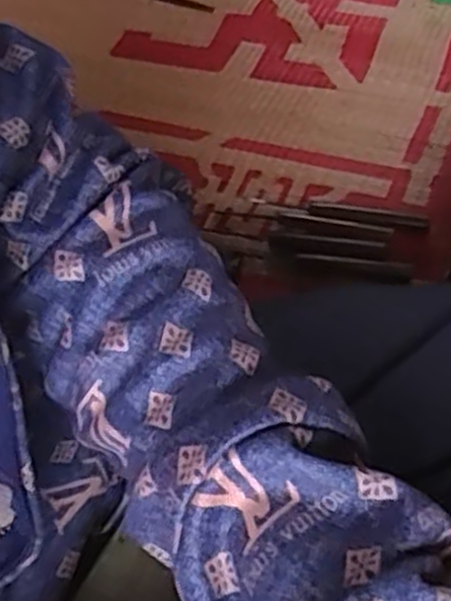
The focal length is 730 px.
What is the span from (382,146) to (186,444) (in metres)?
0.592

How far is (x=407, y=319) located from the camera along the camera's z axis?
1.383ft

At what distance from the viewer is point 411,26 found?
80.2cm

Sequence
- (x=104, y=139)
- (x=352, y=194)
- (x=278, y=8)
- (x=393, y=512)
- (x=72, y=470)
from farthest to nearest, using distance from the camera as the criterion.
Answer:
(x=278, y=8), (x=352, y=194), (x=72, y=470), (x=104, y=139), (x=393, y=512)

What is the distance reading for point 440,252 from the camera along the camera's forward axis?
659mm

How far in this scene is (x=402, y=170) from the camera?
0.728 metres

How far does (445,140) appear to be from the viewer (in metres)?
0.738

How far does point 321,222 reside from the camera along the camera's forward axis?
70.5cm

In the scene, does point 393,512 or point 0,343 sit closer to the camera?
point 393,512

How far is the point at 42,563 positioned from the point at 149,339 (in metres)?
0.151

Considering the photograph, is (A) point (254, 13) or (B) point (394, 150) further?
(A) point (254, 13)

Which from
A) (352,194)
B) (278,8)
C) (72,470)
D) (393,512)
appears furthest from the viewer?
(278,8)

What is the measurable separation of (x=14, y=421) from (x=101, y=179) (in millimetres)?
88

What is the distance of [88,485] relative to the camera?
362 millimetres

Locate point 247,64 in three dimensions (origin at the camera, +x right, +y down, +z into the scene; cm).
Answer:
(2.5, -27.4, 82.5)

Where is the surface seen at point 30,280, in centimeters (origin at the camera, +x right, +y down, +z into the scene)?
(-6.7, -0.8, 26.4)

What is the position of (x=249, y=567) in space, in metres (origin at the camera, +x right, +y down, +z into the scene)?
(0.007, 0.070, 0.205)

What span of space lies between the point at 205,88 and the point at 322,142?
162mm

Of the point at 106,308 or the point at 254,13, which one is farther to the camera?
the point at 254,13

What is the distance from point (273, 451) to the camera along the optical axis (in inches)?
8.03

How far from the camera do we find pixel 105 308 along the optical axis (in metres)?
0.254

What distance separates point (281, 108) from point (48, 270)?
0.577m

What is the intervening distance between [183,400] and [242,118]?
2.019 feet
